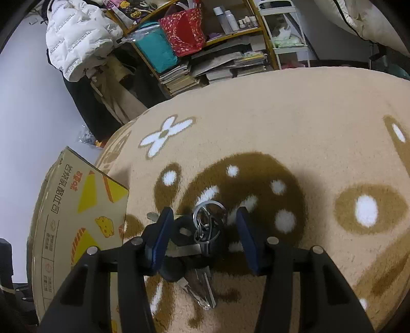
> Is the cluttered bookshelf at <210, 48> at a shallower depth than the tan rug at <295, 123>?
no
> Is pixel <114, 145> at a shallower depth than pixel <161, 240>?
no
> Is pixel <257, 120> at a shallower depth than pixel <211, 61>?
yes
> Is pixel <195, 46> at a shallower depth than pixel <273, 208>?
no
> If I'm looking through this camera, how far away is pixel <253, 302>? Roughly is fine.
80 mm or so.
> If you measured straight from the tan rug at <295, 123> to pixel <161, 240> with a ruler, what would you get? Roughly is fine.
approx 162 mm
